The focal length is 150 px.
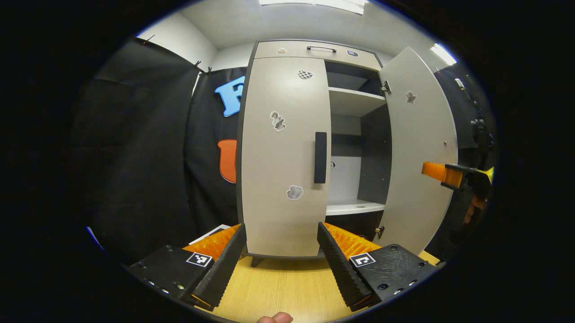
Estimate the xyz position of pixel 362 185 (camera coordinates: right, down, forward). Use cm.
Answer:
(37.9, 12.1, 63.2)

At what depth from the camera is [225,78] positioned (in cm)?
79.4

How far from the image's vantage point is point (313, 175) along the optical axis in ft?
1.264

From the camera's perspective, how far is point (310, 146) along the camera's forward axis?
379 mm

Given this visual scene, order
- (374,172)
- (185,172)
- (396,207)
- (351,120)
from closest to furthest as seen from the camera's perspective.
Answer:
(396,207)
(374,172)
(351,120)
(185,172)

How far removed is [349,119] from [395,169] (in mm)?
388

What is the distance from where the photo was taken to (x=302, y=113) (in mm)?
372

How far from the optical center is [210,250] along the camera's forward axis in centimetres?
8.1

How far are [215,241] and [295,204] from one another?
1.033ft

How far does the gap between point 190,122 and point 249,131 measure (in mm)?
671

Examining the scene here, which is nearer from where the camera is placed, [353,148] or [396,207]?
[396,207]

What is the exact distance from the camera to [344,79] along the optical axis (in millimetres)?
483

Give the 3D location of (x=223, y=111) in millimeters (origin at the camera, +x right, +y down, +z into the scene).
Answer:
(-399, -381, 807)

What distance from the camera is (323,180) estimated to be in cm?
35.3

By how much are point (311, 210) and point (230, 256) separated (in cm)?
33.8

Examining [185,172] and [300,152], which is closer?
[300,152]

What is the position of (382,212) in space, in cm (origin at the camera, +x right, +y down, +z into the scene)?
(36.6, 21.2, 42.9)

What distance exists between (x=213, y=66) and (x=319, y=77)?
1.003 meters

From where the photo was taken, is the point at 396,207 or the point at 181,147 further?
the point at 181,147

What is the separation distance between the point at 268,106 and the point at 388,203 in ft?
1.746

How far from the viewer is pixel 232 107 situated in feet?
2.647

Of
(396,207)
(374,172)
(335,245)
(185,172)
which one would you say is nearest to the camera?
(335,245)

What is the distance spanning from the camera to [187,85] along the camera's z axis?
643mm
